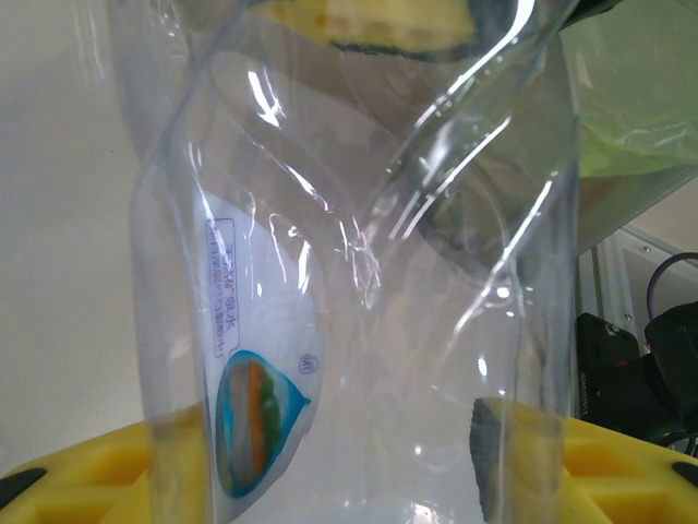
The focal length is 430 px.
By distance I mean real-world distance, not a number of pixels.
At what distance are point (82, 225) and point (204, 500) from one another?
0.336 m

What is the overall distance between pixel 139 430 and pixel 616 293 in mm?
561

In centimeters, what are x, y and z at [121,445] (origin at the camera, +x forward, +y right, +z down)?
(7.1, -3.8, 3.1)

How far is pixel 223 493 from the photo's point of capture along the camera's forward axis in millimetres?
79

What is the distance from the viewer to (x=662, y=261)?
0.582 meters

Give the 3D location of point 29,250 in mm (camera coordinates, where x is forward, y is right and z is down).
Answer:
(314, -236, -8)

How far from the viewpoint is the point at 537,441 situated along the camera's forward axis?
7.2 cm

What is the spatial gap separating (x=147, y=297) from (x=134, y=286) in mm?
13

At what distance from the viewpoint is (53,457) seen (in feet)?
0.216

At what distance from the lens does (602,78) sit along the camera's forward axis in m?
0.265

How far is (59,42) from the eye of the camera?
45.1cm

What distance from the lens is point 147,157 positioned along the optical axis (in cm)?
39.7

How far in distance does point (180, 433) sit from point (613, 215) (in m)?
0.402

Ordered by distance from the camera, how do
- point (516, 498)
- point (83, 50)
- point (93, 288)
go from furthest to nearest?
point (83, 50)
point (93, 288)
point (516, 498)

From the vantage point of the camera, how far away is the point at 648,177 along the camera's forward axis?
33.2 centimetres

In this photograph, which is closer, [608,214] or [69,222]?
[69,222]

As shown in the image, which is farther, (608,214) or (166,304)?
(608,214)
